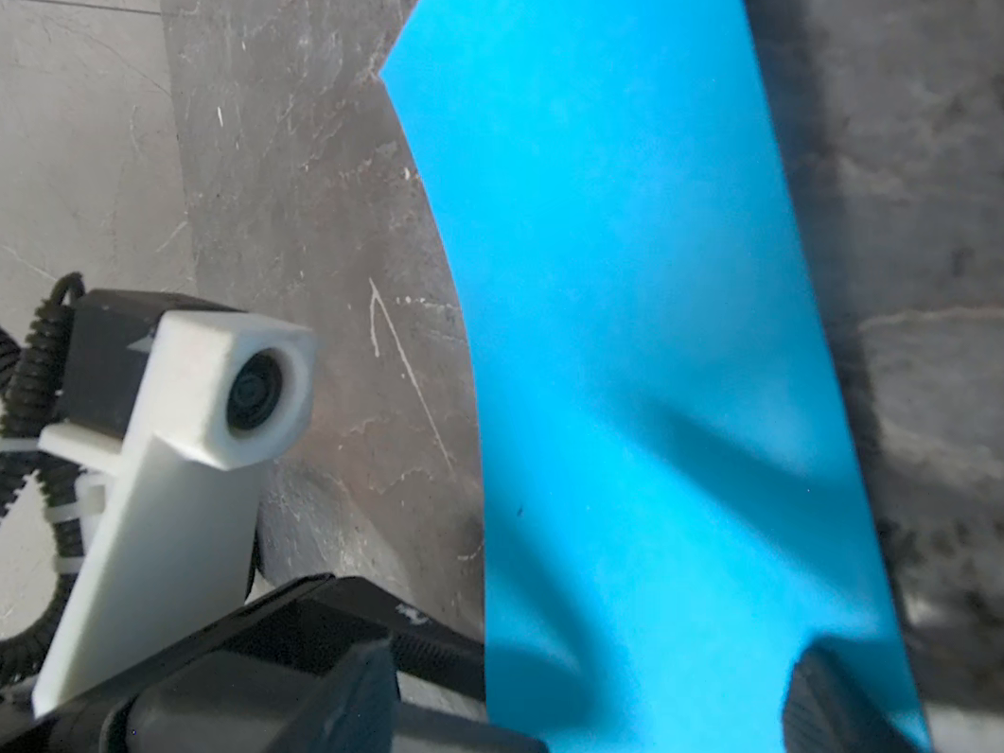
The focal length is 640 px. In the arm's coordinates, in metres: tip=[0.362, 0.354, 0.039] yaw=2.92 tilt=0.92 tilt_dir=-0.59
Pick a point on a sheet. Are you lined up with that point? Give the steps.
Sheet: at (606, 235)
Spot straight below the gripper: (697, 606)
Error right in the picture ~ -0.021 m
Error up in the picture ~ 0.059 m
Picture right, in the arm's axes = (cos(yaw), sin(yaw)) = (cos(2.92), sin(2.92)) = (-0.976, 0.220)
Picture up, in the arm's axes = (-sin(yaw), cos(yaw)) = (-0.220, -0.976)
Move = error right * picture right + error up * picture up = -0.021 * (-0.976, 0.220) + 0.059 * (-0.220, -0.976) = (0.008, -0.062) m
Goal = tip + move = (0.362, 0.354) + (0.008, -0.062) = (0.370, 0.292) m
Distance to move = sqrt(0.008**2 + (-0.062)**2) = 0.063 m
Lined up (within 0.02 m)? 0.063 >= 0.02, so no
